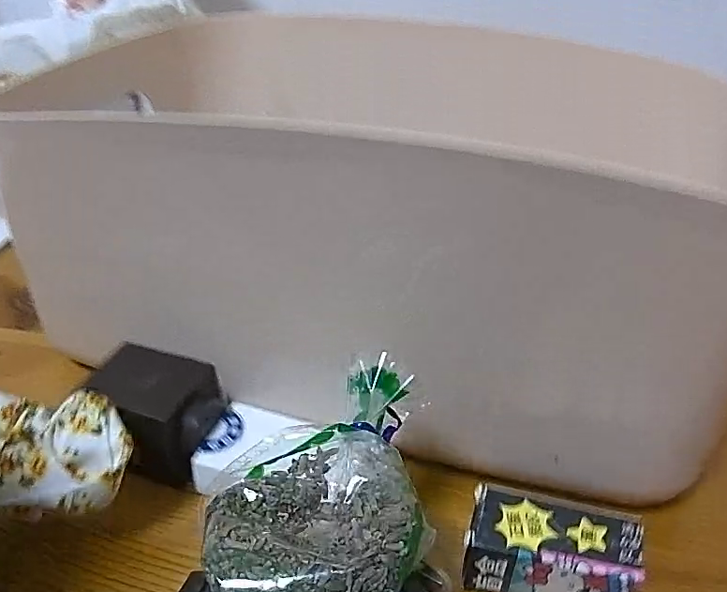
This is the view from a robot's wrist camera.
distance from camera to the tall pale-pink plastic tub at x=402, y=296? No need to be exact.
The tall pale-pink plastic tub at x=402, y=296 is at a depth of 198 millimetres.
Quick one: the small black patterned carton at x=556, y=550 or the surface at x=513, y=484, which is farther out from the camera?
When the surface at x=513, y=484 and the small black patterned carton at x=556, y=550 are compared by camera distance, the farther is the surface at x=513, y=484.
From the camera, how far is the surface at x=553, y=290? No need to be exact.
The camera is separated from the surface at x=553, y=290 by 181 millimetres.
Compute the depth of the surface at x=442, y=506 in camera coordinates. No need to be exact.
The estimated depth of the surface at x=442, y=506 from the camera is 226 millimetres.
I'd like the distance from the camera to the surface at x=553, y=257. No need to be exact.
The camera sees the surface at x=553, y=257 at a depth of 176 millimetres.
